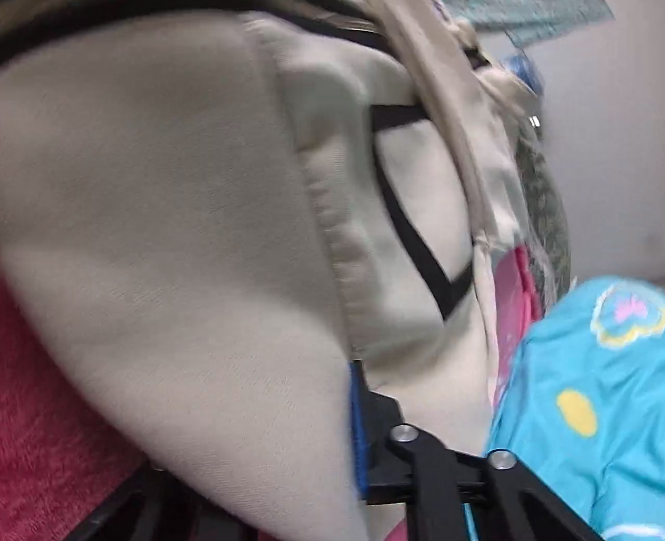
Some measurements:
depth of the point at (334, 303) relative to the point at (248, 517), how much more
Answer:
Behind the point at (248, 517), at a greater camera distance, sits the point at (334, 303), by 0.045 m.
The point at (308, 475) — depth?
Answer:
From the lens, the point at (308, 475) is about 0.060 m away.
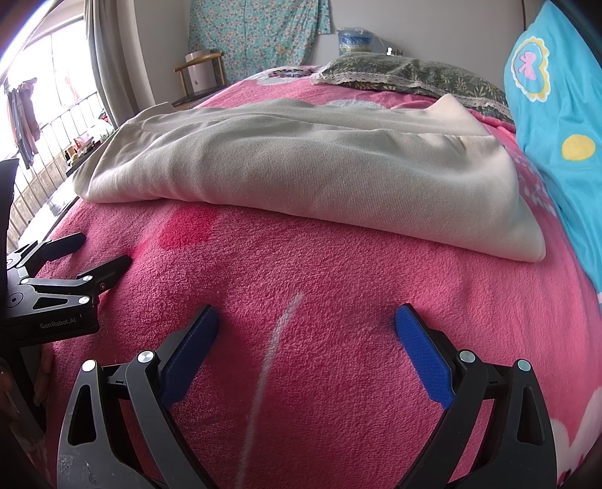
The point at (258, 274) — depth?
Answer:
From the lens, the point at (258, 274) is about 0.125 m away.
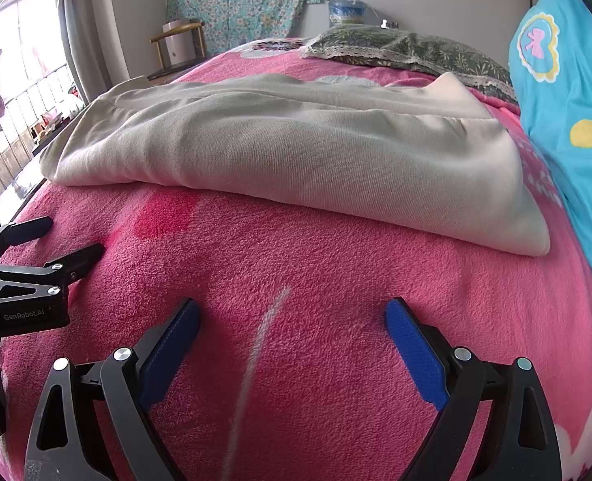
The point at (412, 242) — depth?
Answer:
From the lens, the point at (412, 242) is about 0.131 m away.
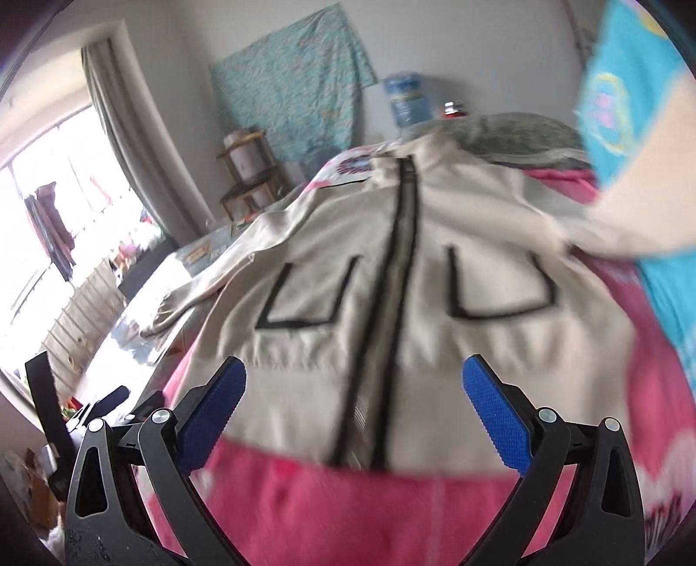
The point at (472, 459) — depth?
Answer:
From the lens, the point at (472, 459) is about 0.151 m away.
